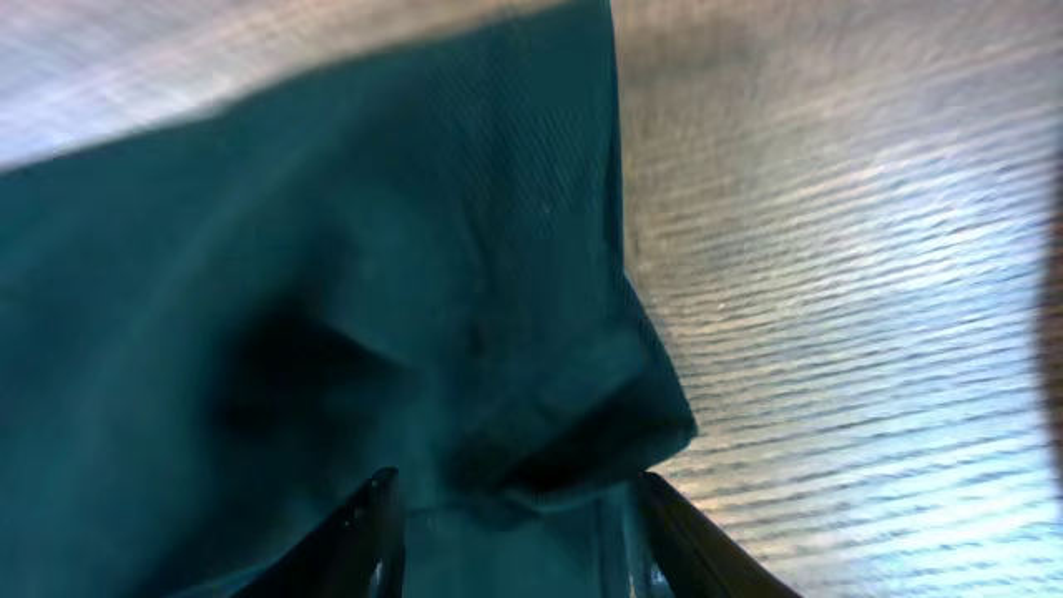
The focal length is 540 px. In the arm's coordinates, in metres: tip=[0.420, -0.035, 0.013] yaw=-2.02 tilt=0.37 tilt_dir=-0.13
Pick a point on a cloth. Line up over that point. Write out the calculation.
Cloth: at (319, 301)
Going straight down, the gripper lands at: (540, 444)
Error right in the image: about -0.052 m
Error up in the image: about 0.032 m
Image right, in the arm's axes = (cos(yaw), sin(yaw)) = (cos(-2.02), sin(-2.02)) = (-0.434, -0.901)
Image up, in the arm's axes = (-sin(yaw), cos(yaw)) = (0.901, -0.434)
Move = error right * image right + error up * image up = -0.052 * (-0.434, -0.901) + 0.032 * (0.901, -0.434) = (0.051, 0.033) m
New position = tip + move = (0.420, -0.035) + (0.051, 0.033) = (0.471, -0.002) m
Distance to move = sqrt(0.051^2 + 0.033^2) = 0.061 m
Lined up already (within 0.02 m)? 0.061 >= 0.02, so no
